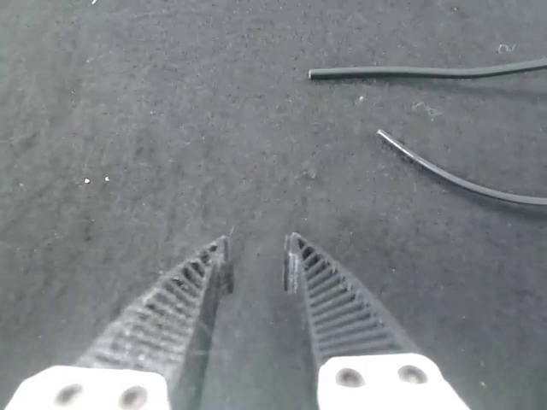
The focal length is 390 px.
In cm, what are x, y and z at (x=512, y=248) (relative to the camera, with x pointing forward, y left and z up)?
(14.6, -9.1, -1.8)

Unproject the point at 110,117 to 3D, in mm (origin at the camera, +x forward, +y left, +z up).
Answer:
(171, 69, 36)

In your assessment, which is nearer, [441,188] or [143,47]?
[441,188]

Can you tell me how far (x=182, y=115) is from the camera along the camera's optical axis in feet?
0.55

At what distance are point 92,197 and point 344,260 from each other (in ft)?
0.35

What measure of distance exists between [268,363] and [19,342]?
98 mm

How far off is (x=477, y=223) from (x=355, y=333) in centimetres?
8.6

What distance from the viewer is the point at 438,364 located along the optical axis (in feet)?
0.46

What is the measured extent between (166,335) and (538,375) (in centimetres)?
13.1

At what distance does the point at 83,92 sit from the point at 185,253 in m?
0.09

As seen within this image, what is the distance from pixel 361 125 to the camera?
16.2 cm

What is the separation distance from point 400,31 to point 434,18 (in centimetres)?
1.6

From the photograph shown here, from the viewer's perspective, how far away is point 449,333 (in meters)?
0.14

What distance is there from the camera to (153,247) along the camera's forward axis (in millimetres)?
156

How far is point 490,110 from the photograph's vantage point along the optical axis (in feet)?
0.52

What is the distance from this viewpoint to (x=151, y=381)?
7.4 centimetres

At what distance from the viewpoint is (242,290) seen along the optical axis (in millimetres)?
150

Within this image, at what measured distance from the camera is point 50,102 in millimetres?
174

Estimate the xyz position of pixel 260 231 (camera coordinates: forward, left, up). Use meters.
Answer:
(0.154, 0.004, -0.013)

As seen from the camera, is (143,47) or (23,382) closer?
(23,382)
